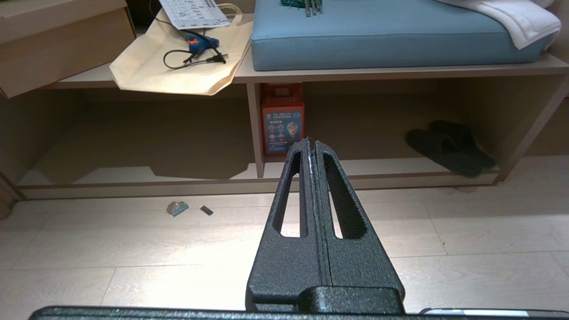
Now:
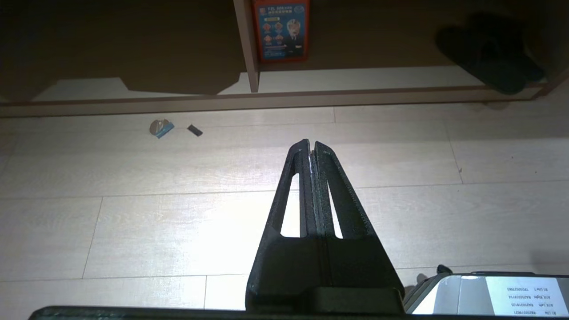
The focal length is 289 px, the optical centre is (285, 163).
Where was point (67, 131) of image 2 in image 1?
[95, 210]
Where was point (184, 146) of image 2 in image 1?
[196, 223]
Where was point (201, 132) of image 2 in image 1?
[212, 212]
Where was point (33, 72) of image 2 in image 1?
[79, 162]
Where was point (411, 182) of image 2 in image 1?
[400, 254]
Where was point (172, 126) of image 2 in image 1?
[187, 207]
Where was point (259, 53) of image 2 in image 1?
[265, 147]
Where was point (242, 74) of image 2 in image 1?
[250, 164]
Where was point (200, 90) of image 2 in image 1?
[215, 175]
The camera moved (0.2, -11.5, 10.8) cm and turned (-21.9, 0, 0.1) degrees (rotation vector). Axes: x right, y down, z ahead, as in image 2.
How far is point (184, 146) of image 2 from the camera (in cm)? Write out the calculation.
In image 1: (196, 223)
Lens distortion: small
With the camera's turn undone = (196, 223) rotated by (21.9, 0, -0.1) degrees = (196, 111)
Shift in y = 111 - 146 = -35 px
Pixels from centre = 111 - 163 = -52 px
Depth = (focal length · move down - pixels from centre · move ahead) / shift = (289 · (-11.5) - (-52) · 10.8) / (-35) = (-3323.5 - (-561.6)) / (-35) = -2761.9 / (-35) = 78.9 cm
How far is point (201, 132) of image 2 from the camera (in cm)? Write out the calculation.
In image 1: (212, 212)
Lens distortion: small
With the camera's turn undone = (212, 212) rotated by (21.9, 0, -0.1) degrees = (211, 100)
Shift in y = 100 - 132 = -32 px
Pixels from centre = 100 - 163 = -63 px
Depth = (focal length · move down - pixels from centre · move ahead) / shift = (289 · (-11.5) - (-63) · 10.8) / (-32) = (-3323.5 - (-680.4)) / (-32) = -2643.1 / (-32) = 82.6 cm
